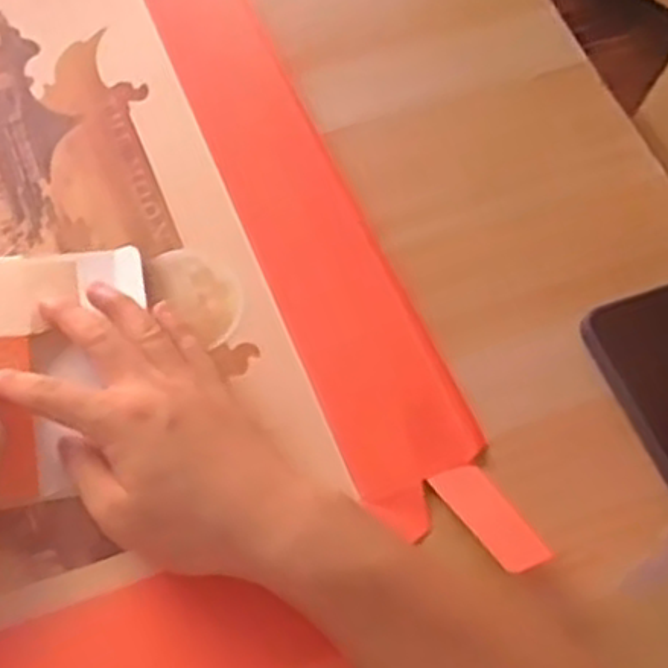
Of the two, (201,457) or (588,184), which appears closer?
(201,457)

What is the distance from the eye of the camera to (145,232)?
0.56m

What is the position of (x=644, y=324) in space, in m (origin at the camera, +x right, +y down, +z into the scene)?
(0.164, -0.004, 0.578)

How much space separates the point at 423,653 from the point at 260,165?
0.29 meters

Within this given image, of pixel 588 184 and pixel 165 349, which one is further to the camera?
pixel 588 184

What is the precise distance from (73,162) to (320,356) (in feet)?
0.59

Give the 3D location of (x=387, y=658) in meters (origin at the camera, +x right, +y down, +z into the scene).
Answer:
(0.022, 0.138, 0.438)

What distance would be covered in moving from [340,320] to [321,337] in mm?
14

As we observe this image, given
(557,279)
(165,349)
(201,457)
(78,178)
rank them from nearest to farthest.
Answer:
1. (201,457)
2. (165,349)
3. (78,178)
4. (557,279)

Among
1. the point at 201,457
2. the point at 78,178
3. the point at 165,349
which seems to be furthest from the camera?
the point at 78,178

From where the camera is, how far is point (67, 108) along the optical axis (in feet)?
1.92

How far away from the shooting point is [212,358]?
1.722 feet

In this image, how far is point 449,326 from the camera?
2.073ft

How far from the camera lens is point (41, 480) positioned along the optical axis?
487 mm

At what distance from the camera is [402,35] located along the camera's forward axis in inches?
27.74

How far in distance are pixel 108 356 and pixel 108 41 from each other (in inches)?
8.68

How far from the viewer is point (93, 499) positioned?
1.497 feet

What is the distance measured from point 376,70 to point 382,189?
85 millimetres

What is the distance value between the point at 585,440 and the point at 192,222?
245 millimetres

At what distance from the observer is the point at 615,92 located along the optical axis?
712mm

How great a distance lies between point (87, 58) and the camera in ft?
1.97

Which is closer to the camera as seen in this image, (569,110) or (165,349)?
(165,349)

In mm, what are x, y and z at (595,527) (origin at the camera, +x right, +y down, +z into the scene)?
(135, 102, 555)
